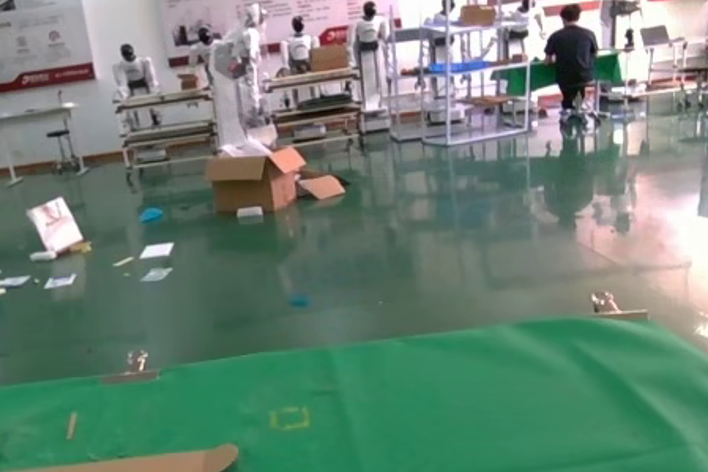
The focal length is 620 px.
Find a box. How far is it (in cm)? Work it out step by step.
Pixel: (248, 180)
Edges: (213, 187), (295, 177)
Size in pixels = sqrt((295 - 213)**2 + (187 - 177)**2) = 83 px
Actual size ~ 61.5 cm
Depth = focal length * actual size / size in pixels = 620 * 61.5 / 83 = 459.4 cm
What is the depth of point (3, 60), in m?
6.236
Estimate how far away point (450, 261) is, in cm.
340.2
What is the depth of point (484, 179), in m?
5.043
